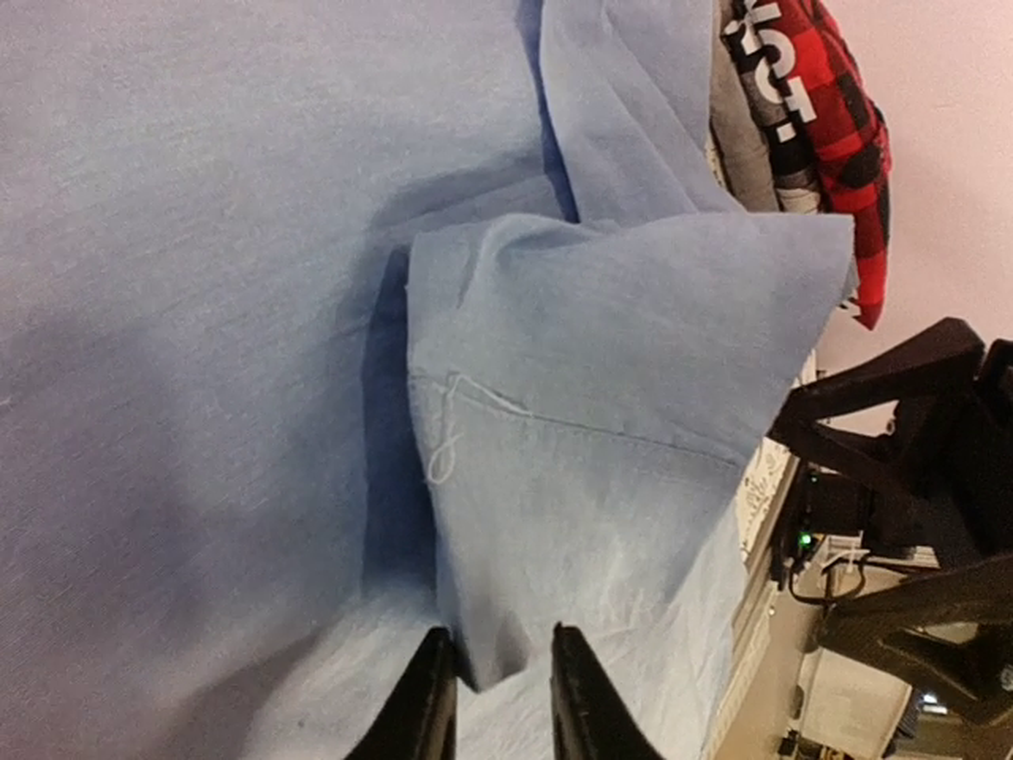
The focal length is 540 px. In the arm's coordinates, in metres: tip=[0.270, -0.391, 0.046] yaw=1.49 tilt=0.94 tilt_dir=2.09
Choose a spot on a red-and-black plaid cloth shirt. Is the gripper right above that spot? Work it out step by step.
Red-and-black plaid cloth shirt: pixel (849, 138)
Spot straight below the gripper: (387, 596)
Offset right in the image ≈ 0.290 m
Offset up in the image ≈ 0.210 m
Image right, in the arm's axes = (cos(yaw), sin(yaw)) = (cos(1.49), sin(1.49)) = (0.081, 0.997)
Image up, in the arm's axes = (-sin(yaw), cos(yaw)) = (-0.997, 0.081)
Move = offset right × image right + offset up × image up = 0.290 × (0.081, 0.997) + 0.210 × (-0.997, 0.081) = (-0.186, 0.306) m
New position = tip + move = (0.270, -0.391) + (-0.186, 0.306) = (0.084, -0.085) m
Distance to move = √((-0.186)² + 0.306²) = 0.358 m
Lined up (within 0.02 m)? 0.358 ≥ 0.02, so no
